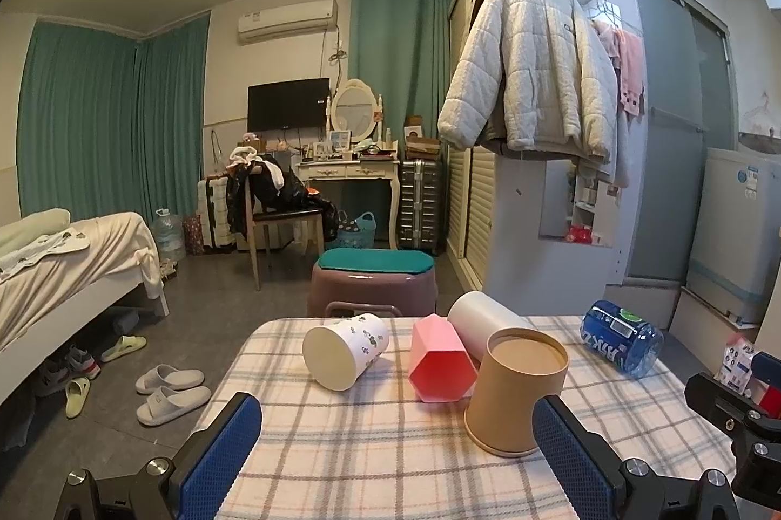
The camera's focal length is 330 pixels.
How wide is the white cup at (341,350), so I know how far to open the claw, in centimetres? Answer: around 6.3 centimetres
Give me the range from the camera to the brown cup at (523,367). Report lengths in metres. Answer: around 0.248 metres
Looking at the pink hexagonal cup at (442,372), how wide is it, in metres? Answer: around 0.059 metres
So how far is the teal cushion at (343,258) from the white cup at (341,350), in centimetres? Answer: around 60.8 centimetres
